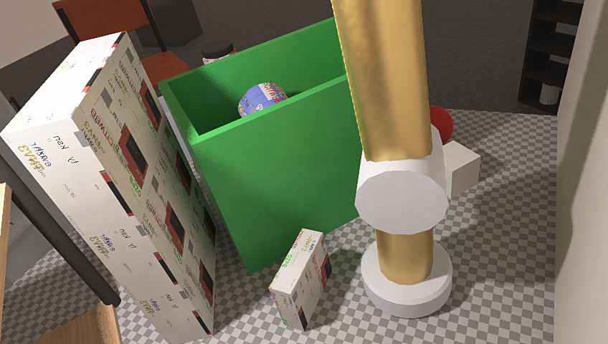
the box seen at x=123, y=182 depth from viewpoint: 34.6 cm
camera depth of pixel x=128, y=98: 40.2 cm
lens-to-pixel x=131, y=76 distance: 42.4 cm
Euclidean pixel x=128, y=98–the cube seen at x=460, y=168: 42.9 cm
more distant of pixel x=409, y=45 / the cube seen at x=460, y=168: The cube seen at x=460, y=168
